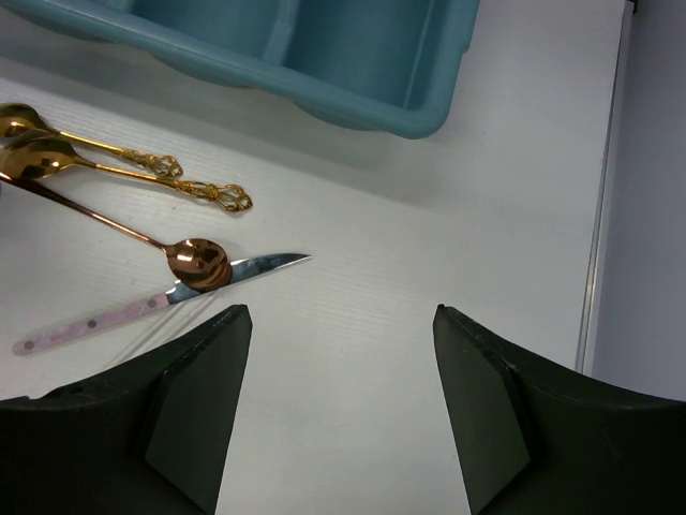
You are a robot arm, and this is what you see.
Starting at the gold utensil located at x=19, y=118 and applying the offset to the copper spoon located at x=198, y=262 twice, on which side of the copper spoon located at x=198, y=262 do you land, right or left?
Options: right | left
right

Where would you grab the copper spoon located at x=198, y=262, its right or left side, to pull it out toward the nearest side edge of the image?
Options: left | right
left

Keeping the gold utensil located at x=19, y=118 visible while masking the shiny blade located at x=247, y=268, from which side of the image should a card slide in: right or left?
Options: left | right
right

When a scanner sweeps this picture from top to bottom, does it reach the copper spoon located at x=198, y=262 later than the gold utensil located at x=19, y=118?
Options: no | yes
yes

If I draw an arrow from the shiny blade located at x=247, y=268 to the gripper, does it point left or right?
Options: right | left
right

